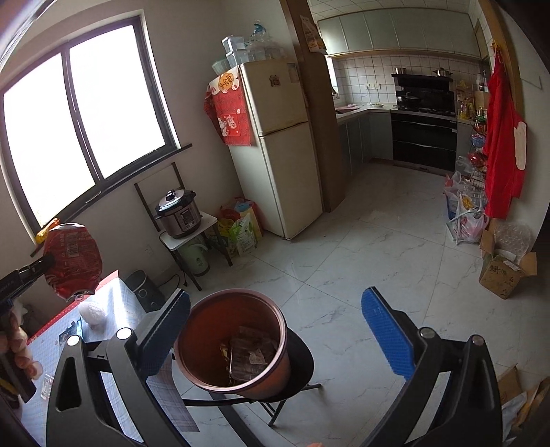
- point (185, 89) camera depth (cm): 131
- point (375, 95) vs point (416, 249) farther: point (375, 95)
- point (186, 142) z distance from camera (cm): 148
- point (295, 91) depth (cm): 127
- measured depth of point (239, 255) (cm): 172
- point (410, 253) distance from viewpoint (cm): 129
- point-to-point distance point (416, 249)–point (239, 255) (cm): 140
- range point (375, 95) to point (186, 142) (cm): 283
